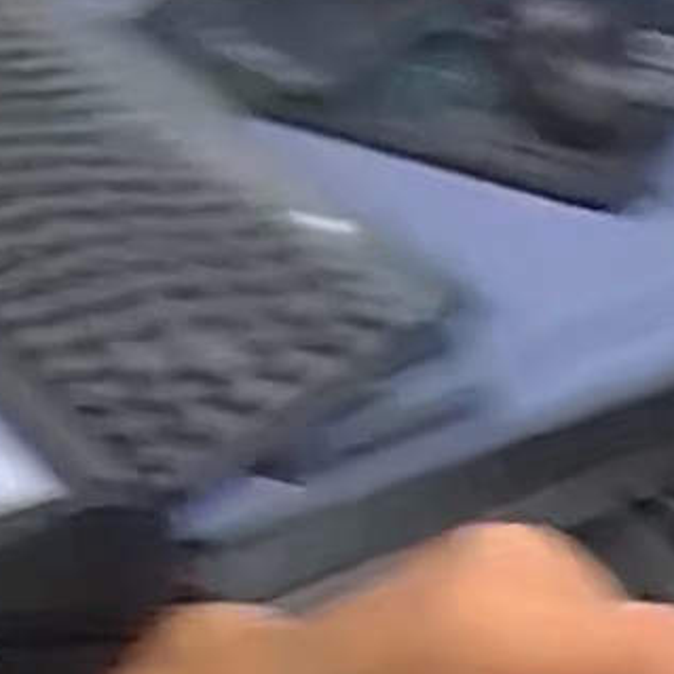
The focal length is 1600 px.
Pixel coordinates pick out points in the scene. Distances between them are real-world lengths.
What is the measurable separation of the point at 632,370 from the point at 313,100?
0.663 ft

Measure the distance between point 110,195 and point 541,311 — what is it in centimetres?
16.1

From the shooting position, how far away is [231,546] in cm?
48.6

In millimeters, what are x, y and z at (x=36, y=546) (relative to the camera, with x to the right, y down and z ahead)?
(-68, 47, 365)

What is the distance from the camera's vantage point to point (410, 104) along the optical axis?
66.9 cm

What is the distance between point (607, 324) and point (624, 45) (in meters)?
0.16

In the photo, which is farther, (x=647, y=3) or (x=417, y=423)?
(x=647, y=3)

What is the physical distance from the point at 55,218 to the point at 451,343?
5.99 inches

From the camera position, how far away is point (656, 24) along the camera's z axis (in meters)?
0.71

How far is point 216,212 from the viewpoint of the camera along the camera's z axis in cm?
57.3

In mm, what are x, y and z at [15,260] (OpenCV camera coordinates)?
(-112, -26, 569)

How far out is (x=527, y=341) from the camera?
55.6cm

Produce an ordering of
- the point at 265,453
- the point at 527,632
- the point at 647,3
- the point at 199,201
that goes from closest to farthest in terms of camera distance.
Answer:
1. the point at 527,632
2. the point at 265,453
3. the point at 199,201
4. the point at 647,3

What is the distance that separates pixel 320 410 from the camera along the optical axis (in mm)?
523

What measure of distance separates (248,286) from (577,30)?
0.702 feet

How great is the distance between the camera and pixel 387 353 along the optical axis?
0.53 m

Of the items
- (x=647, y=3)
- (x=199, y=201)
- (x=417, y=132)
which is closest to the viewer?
(x=199, y=201)

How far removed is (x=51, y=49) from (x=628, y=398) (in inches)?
10.76

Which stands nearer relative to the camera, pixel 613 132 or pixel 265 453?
pixel 265 453

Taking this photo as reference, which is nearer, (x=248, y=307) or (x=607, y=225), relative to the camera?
(x=248, y=307)

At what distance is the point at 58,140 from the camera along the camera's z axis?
617 millimetres

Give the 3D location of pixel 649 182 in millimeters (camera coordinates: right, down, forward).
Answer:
(125, -61, 638)

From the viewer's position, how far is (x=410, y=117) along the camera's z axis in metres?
0.67
